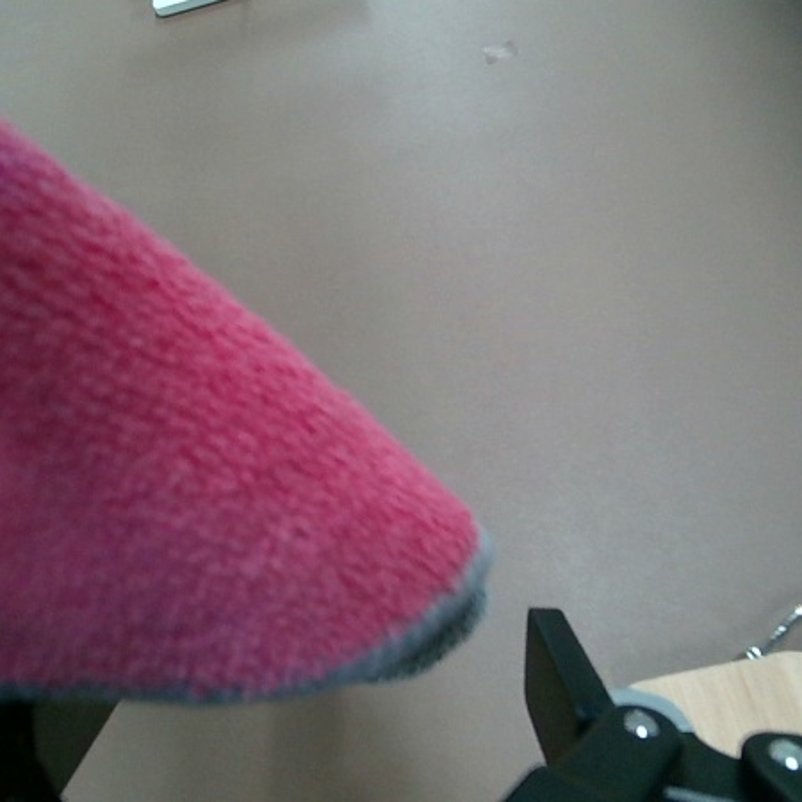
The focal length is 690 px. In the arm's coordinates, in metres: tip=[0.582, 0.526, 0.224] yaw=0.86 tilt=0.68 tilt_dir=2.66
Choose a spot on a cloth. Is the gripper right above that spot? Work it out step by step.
Cloth: pixel (68, 464)
Where the gripper would land: (329, 628)
Gap right in the picture ~ -0.019 m
Gap up in the picture ~ 0.008 m
Picture right, in the arm's axes = (cos(yaw), sin(yaw)) = (cos(0.86), sin(0.86)) = (0.652, 0.758)
Picture up, in the arm's axes = (-sin(yaw), cos(yaw)) = (-0.758, 0.652)
Move = gap right * picture right + gap up * picture up = -0.019 * (0.652, 0.758) + 0.008 * (-0.758, 0.652) = (-0.018, -0.009) m
New position = tip + move = (0.582, 0.526) + (-0.018, -0.009) = (0.564, 0.517) m
Length of the move = sqrt((-0.018)**2 + (-0.009)**2) = 0.02012 m
Lined up (within 0.02 m)? 0.02012 >= 0.02, so no
